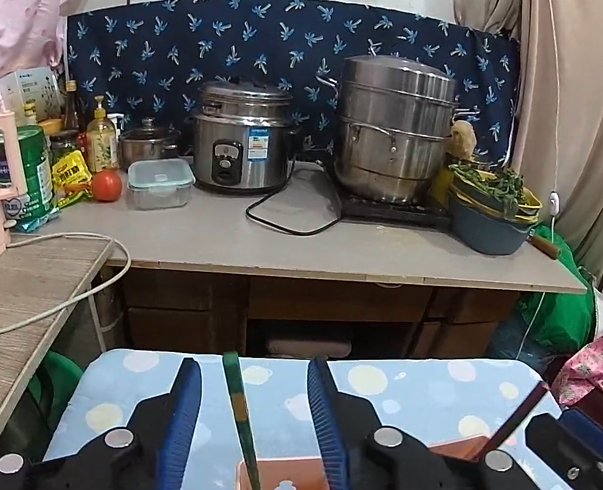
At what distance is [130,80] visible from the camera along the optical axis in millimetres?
1007

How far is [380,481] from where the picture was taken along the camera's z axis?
0.218 feet

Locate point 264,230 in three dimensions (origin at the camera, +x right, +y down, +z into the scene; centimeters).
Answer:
(-7.3, -3.0, 75.4)

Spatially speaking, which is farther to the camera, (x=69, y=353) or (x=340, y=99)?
(x=340, y=99)

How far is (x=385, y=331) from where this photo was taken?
1.08 meters

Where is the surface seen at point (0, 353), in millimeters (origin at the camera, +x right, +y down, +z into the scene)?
(-353, 126, 325)

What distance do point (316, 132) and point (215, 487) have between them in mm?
1042

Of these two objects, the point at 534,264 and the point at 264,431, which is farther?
the point at 534,264

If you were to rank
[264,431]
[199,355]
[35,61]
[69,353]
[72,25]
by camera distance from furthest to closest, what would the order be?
[72,25], [35,61], [69,353], [199,355], [264,431]

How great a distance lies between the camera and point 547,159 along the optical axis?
994 millimetres

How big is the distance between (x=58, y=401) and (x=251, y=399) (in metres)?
0.44

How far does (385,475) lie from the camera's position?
0.07 meters

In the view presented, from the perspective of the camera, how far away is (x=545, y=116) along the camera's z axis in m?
0.95

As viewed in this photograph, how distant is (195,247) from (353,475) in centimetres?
63.4

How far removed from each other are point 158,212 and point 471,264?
2.245 feet

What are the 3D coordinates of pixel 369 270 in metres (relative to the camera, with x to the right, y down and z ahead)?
(0.124, 0.045, 0.671)

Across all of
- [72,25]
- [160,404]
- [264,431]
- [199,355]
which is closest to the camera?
[160,404]

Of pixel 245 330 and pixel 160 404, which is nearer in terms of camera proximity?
pixel 160 404

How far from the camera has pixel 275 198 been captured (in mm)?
906

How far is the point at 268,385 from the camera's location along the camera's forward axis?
17.55 inches

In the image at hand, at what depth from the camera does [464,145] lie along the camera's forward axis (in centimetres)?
91.4

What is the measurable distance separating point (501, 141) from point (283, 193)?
72.2cm

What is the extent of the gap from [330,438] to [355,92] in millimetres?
803
